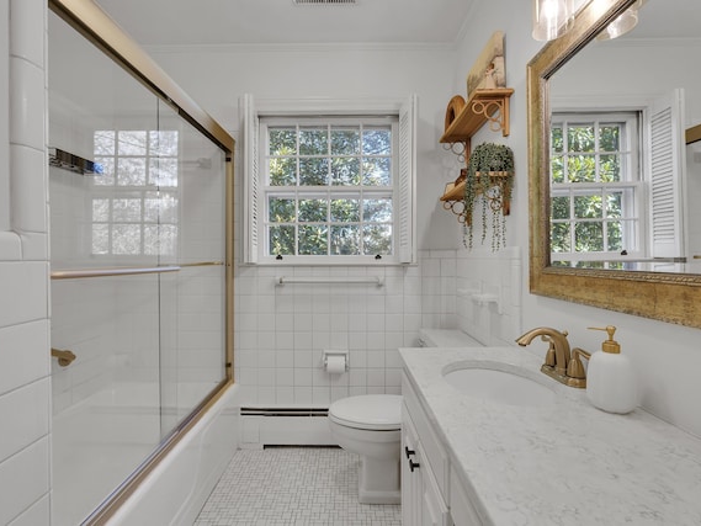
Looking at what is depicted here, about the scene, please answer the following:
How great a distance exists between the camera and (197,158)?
198 cm

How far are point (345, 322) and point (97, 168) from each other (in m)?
1.58

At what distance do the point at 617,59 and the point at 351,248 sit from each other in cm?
171

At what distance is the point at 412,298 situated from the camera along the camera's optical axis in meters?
2.41

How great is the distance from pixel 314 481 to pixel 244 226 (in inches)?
60.1

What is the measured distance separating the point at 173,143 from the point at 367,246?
4.34 feet

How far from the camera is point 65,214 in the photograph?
139 centimetres

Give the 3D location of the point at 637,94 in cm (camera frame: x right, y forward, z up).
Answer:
(72, 93, 42)

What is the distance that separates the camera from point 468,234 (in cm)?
215

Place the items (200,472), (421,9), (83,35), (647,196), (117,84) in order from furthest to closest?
(421,9) → (200,472) → (117,84) → (83,35) → (647,196)

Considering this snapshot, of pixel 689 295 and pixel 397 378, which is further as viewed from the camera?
pixel 397 378

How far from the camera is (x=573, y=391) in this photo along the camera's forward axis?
1.02m

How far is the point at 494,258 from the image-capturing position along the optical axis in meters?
1.78

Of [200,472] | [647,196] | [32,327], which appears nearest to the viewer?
[32,327]

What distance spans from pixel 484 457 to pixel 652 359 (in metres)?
0.56

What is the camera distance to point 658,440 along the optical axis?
29.6 inches

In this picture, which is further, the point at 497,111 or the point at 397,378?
the point at 397,378

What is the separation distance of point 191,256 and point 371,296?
44.5 inches

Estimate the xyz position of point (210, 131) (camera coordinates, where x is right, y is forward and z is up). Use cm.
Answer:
(-79, 200, 74)

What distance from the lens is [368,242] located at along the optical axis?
8.17 feet

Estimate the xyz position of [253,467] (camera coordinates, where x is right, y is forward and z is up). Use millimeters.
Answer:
(-572, 2099, -1195)

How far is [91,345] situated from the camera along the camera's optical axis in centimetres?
153

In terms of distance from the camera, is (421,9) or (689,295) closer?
(689,295)
